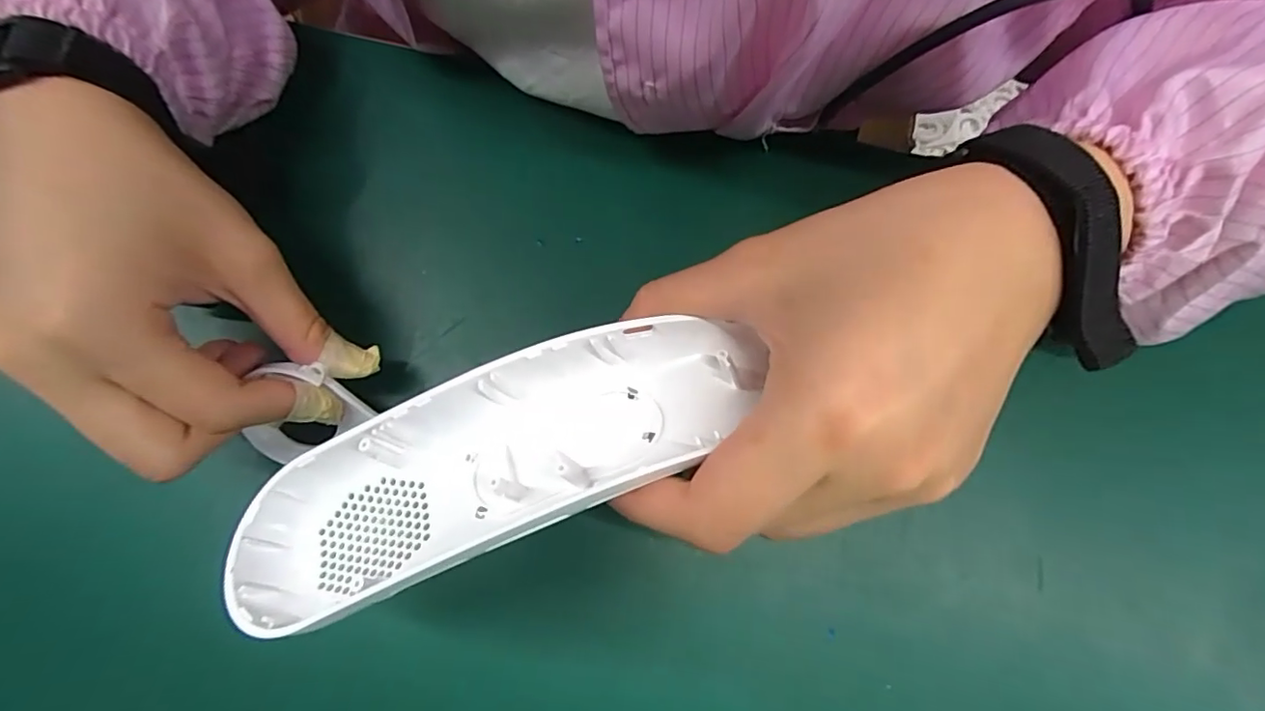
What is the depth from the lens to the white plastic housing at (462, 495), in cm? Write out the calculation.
Edge pixels: (232, 544), (763, 386)
Physical size across the line of sight ≈ 16.6 cm
Size in the image = √((763 - 232)² + (544 - 386)²) = 554 px
Focal length ≈ 550 px
Distance from the camera = focal length × physical size / size in the image = 550 × 16.6 / 554 = 16.5 cm
